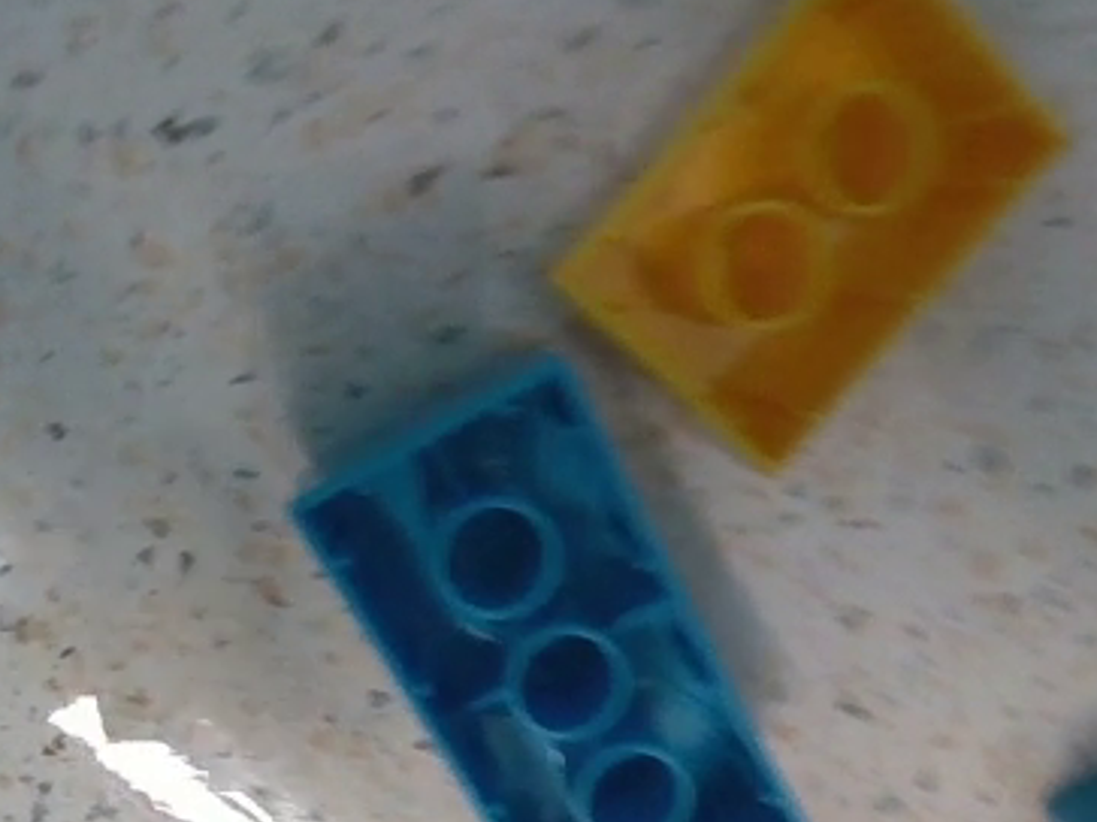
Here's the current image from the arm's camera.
The orange-yellow brick at <808, 188> gets reached by a sideways scan starting at the image centre if the scan goes which way, right or left?
=> right
If you trim the photo inward from its left edge, which gets cut off first, the blue brick at <551, 654> or the orange-yellow brick at <808, 188>?
=> the blue brick
Does a band rising from the image's bottom edge touch the blue brick at <551, 654> before it touches the orange-yellow brick at <808, 188>?
=> yes
